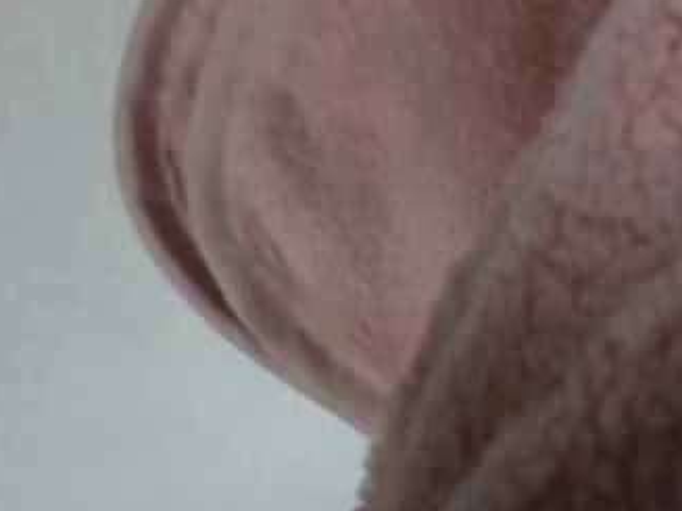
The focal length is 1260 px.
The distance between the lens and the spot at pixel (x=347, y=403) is 8 inches.
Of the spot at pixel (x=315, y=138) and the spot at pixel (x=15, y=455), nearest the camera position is the spot at pixel (x=315, y=138).
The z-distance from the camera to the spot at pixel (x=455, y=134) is 7 inches.
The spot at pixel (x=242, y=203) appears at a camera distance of 7 inches.
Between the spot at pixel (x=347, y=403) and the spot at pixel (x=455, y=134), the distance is 2 inches.
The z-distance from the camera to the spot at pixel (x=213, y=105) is 7 inches.
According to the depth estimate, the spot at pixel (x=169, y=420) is 8 inches from the camera.
